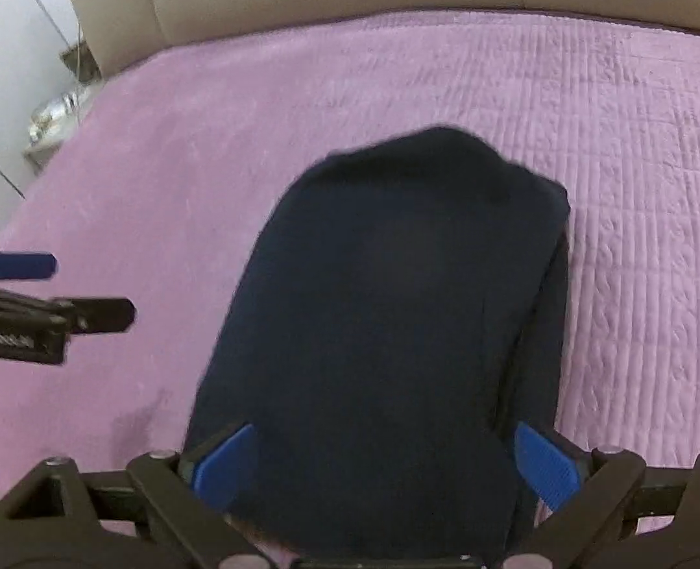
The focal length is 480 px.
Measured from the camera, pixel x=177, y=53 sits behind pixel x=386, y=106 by 28.2 cm.
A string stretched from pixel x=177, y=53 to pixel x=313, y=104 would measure 41.8 cm.
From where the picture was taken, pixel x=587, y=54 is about 44.0 cm away.
